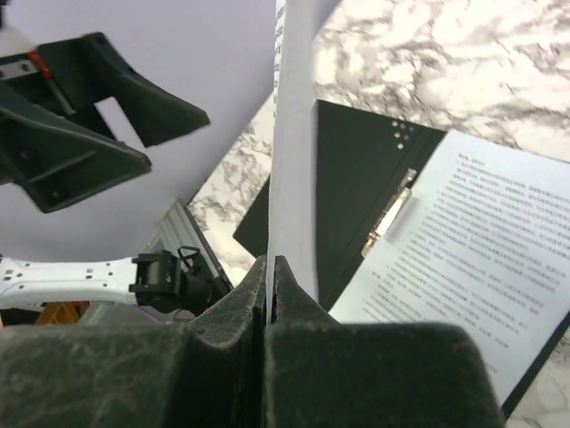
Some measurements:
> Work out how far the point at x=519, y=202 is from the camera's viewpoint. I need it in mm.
Around 381 millimeters
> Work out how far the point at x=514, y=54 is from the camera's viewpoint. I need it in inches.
Around 17.6 inches
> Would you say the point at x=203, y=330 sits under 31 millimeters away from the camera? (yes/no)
No
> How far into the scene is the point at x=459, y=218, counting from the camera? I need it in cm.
Around 41.6 centimeters
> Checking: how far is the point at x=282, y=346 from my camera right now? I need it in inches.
Around 1.3 inches
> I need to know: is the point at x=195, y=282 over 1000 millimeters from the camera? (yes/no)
No
